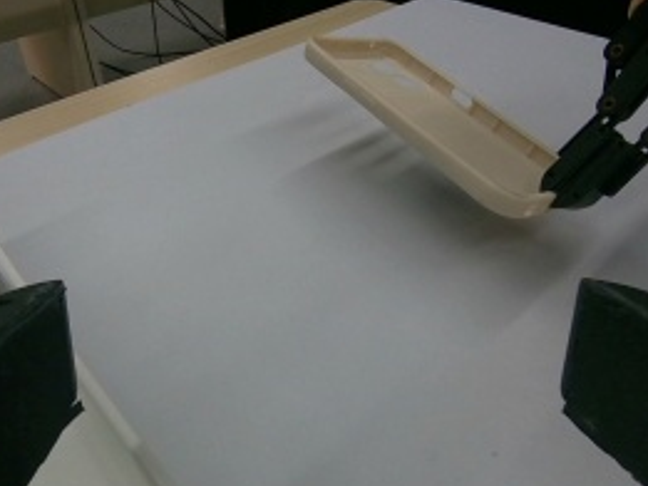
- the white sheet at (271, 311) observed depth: 26 cm
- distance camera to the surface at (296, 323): 26 cm
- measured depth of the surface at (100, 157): 37 cm
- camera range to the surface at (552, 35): 54 cm
